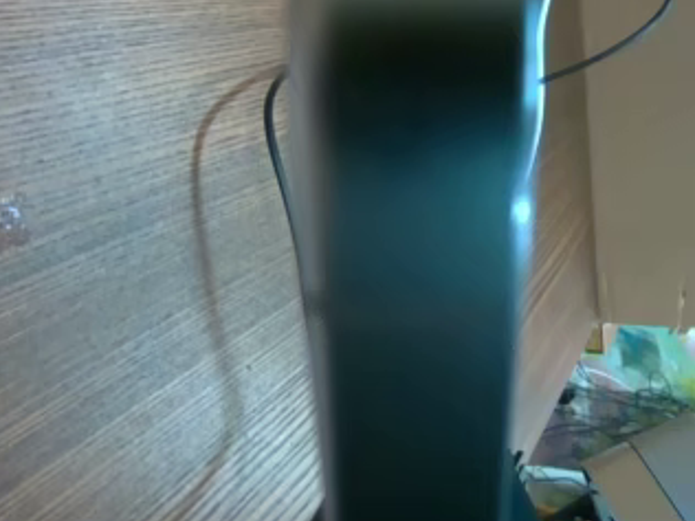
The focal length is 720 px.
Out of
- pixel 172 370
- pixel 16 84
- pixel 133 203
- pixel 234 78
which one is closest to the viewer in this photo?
pixel 16 84

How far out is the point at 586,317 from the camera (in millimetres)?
894

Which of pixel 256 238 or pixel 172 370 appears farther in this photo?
pixel 256 238

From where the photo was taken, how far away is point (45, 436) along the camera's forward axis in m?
0.257

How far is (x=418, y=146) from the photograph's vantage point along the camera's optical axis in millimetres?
44

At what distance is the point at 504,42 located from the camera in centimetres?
4.1

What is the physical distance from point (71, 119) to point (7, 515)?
0.132m

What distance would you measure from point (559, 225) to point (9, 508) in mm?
638

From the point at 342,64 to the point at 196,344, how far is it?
283 millimetres

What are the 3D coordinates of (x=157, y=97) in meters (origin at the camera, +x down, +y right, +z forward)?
(-0.065, -0.074, 0.289)

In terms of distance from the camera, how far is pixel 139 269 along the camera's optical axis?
287 millimetres

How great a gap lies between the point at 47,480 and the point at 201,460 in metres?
0.073

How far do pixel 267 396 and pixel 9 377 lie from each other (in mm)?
135

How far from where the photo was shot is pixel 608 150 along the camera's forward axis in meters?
0.858

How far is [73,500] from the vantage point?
10.59 inches

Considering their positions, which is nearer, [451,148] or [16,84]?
[451,148]

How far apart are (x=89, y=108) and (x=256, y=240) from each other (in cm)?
10.4

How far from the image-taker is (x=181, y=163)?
302 millimetres

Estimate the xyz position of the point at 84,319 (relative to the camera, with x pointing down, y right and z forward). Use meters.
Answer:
(0.020, -0.092, 0.267)

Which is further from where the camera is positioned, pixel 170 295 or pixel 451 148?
pixel 170 295

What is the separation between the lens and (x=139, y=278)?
0.287 meters

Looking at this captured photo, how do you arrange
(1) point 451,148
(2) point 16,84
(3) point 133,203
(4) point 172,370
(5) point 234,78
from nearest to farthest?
(1) point 451,148 < (2) point 16,84 < (3) point 133,203 < (4) point 172,370 < (5) point 234,78

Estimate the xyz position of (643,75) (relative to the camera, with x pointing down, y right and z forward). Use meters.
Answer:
(-0.220, 0.352, 0.801)
